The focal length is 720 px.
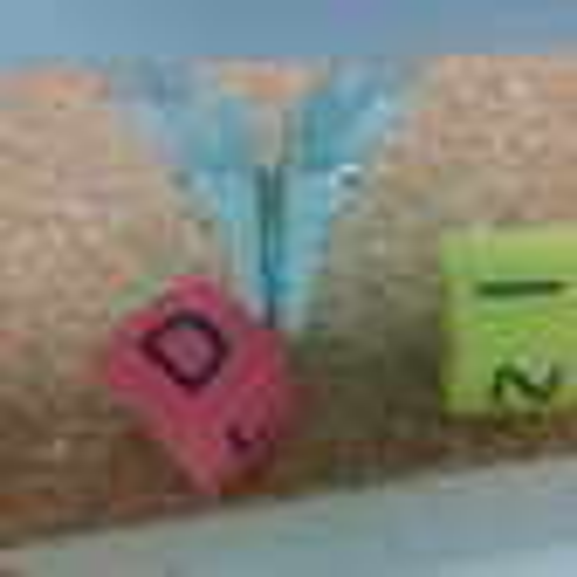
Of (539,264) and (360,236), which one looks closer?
(539,264)

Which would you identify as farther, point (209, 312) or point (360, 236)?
point (360, 236)

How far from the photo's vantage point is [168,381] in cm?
16.3

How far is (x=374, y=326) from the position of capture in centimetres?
21.2

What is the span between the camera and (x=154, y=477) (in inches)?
7.58

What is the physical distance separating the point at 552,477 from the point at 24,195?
0.627 feet

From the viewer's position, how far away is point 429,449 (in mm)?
191

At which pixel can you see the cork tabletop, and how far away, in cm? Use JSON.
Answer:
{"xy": [106, 209], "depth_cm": 24.4}

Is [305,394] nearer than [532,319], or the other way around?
[532,319]

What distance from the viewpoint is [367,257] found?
0.226 metres

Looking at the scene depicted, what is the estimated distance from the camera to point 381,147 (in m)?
0.249

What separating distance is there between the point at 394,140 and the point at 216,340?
0.386ft

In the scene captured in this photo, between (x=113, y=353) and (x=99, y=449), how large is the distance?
4.4cm

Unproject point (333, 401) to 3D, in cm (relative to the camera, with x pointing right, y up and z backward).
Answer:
(1.0, -3.1, -20.0)

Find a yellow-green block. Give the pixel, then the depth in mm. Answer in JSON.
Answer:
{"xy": [511, 326], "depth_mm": 170}

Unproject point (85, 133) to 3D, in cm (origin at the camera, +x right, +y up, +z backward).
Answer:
(-7.6, 5.7, -26.4)

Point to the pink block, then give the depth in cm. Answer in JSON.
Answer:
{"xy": [209, 381], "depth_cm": 16.2}

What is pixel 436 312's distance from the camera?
7.79 inches

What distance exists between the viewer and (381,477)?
0.189 meters

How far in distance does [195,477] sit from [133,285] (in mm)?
76
